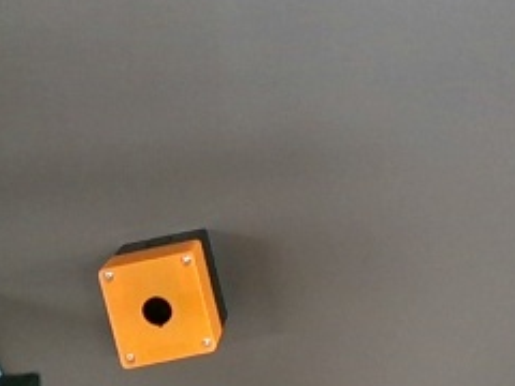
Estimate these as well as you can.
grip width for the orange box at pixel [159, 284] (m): 0.080
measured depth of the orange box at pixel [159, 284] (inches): 23.6
